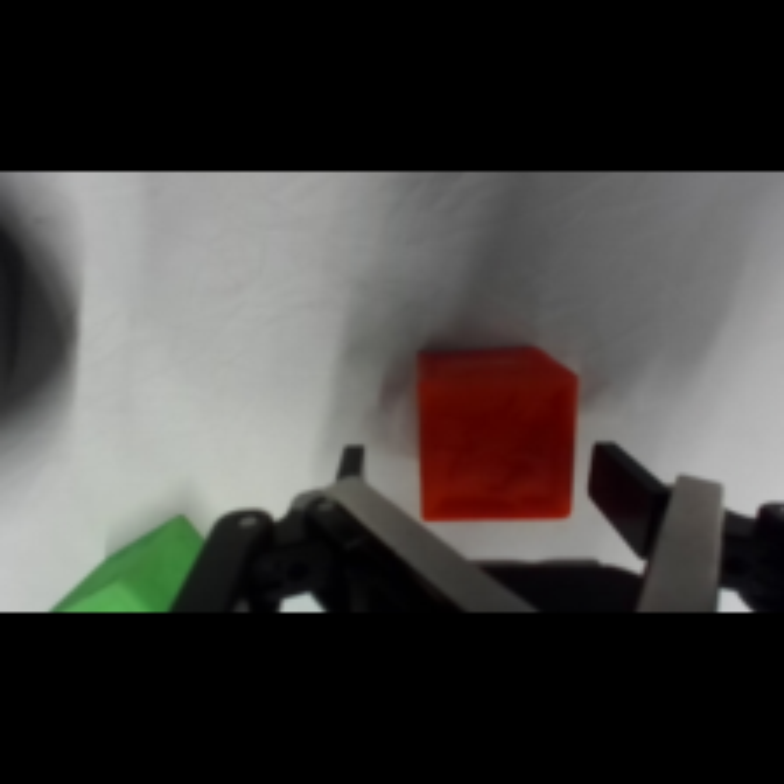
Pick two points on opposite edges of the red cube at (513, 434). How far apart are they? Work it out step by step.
Physical span ≈ 5.2 cm
Endpoints: (421, 434), (572, 434)
Apparent span = 572 − 421 = 151 px
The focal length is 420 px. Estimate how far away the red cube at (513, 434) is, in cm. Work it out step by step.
Distance = focal length × physical span / apparent span = 420 × 5.2 / 151 = 14.5 cm
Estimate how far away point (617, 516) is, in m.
0.132
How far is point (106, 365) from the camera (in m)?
0.197
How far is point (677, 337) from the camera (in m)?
0.184
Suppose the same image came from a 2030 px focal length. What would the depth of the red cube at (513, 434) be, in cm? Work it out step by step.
Distance = focal length × physical span / apparent span = 2030 × 5.2 / 151 = 69.9 cm
